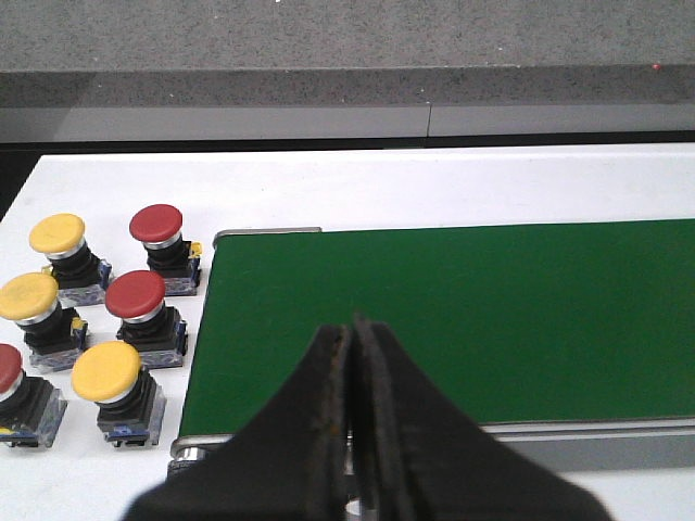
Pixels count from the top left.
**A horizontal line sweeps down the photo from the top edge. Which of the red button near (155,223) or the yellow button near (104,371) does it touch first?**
the red button

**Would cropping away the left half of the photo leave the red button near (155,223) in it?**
no

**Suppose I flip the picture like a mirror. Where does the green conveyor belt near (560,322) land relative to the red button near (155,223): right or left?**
left

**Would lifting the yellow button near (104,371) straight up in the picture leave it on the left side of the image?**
yes

